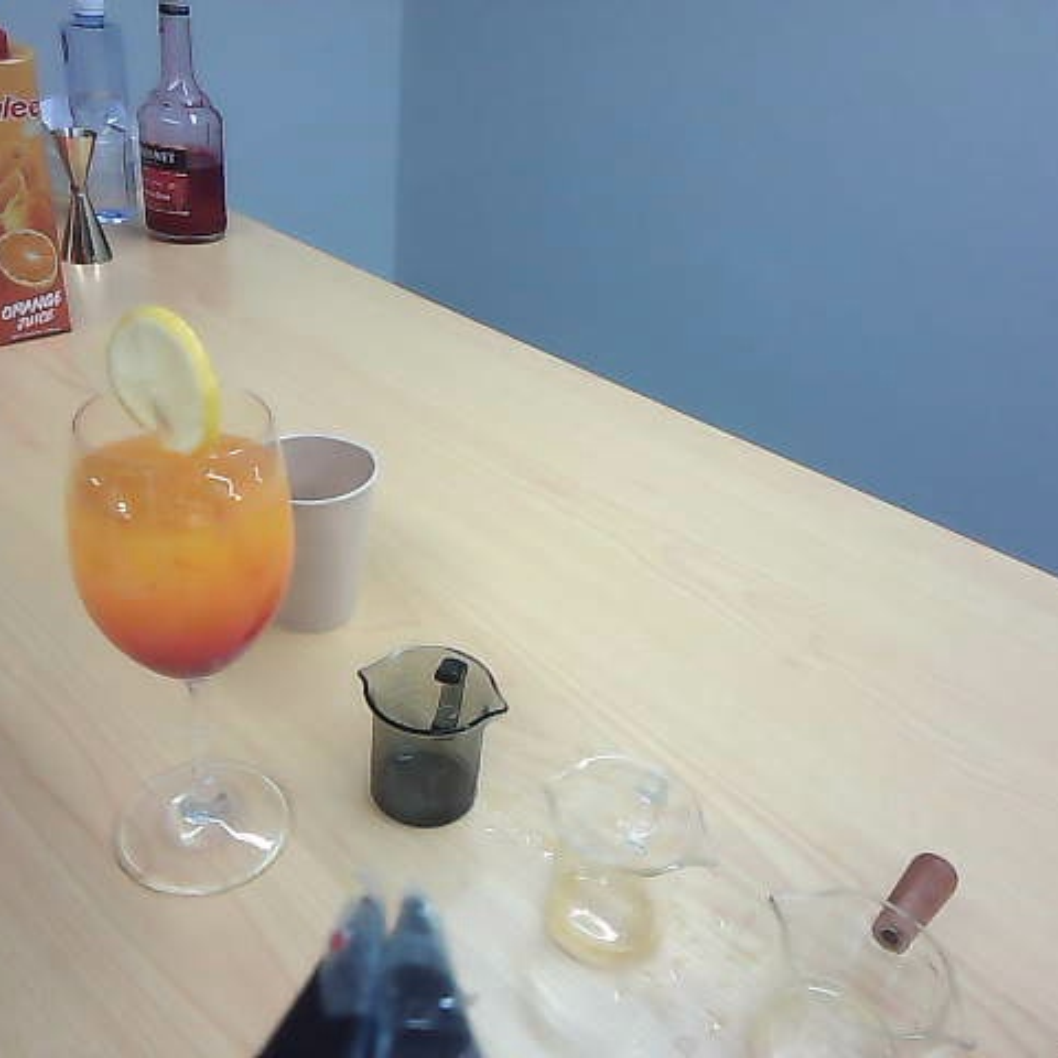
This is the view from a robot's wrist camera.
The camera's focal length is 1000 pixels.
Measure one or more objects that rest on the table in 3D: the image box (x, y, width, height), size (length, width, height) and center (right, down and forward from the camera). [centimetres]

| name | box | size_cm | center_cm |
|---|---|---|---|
| black measuring cup | [359, 646, 148, 181] | [5.5, 5.5, 6.1] | [-4.6, 9.8, 45.7] |

